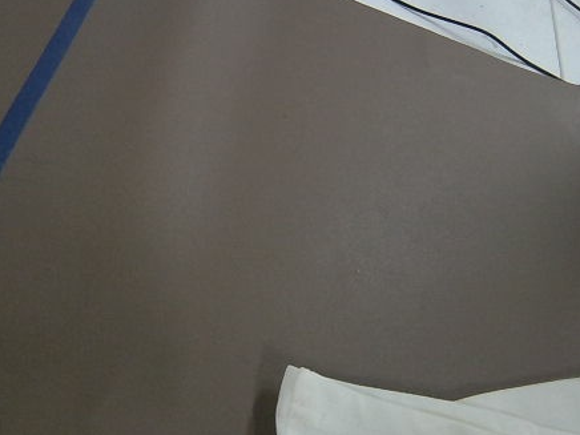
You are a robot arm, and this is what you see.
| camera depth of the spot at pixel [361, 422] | 25.9 centimetres |
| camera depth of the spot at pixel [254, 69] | 33.7 centimetres |
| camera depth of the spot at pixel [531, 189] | 36.7 centimetres |
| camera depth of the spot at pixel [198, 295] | 26.2 centimetres |
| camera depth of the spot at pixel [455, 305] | 30.7 centimetres |
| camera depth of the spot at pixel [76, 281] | 24.6 centimetres |
